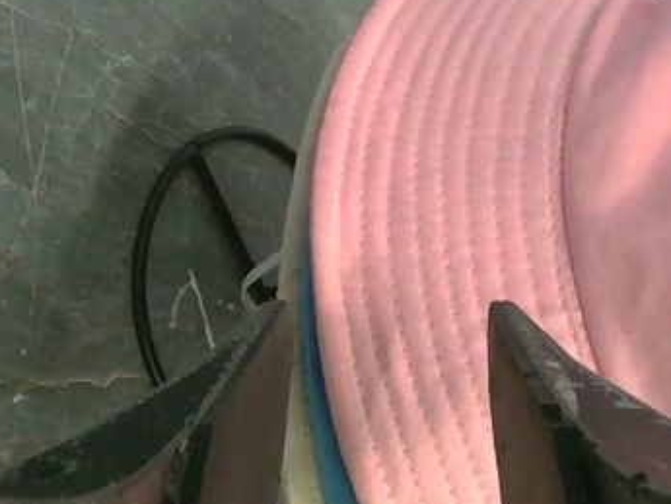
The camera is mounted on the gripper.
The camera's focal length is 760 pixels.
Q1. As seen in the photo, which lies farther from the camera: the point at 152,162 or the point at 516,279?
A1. point at 152,162

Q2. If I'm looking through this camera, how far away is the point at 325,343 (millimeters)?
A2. 171

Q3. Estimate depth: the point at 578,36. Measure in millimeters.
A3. 208

